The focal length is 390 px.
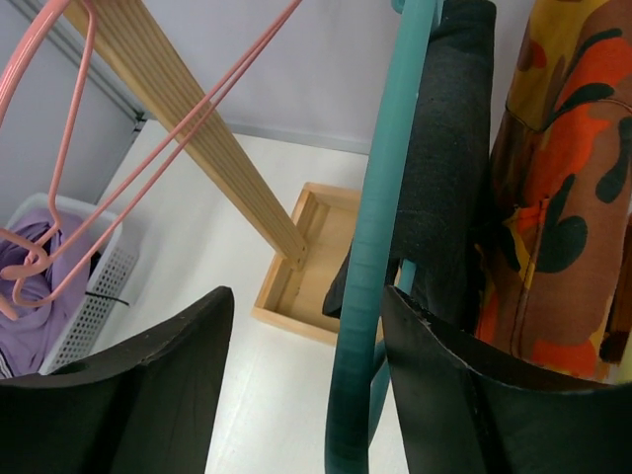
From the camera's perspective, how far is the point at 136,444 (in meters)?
0.068

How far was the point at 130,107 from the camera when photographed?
91.9 centimetres

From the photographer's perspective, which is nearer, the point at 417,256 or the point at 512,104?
the point at 417,256

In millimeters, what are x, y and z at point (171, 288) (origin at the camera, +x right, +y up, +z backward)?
(-260, -87, -695)

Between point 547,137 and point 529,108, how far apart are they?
0.064 m

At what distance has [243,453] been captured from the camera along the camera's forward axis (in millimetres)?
551

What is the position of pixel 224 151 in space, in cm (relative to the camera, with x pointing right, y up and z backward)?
(-9.1, 8.8, -38.4)

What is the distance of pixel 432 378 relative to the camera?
0.086 meters

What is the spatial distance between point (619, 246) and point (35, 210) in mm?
885

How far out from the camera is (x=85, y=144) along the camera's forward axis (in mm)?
861

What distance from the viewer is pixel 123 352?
83 millimetres

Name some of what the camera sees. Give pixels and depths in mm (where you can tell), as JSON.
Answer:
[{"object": "black trousers", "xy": [450, 168], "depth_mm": 204}, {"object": "orange patterned garment", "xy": [564, 197], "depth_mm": 200}, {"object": "teal hanger", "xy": [380, 247]}]

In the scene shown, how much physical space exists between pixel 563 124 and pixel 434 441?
0.206 metres

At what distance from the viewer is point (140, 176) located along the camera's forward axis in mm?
830

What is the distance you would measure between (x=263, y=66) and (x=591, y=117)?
0.534 metres

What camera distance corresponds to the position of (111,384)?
0.057m

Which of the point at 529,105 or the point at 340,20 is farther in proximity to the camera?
the point at 340,20

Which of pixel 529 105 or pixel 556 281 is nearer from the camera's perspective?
pixel 556 281
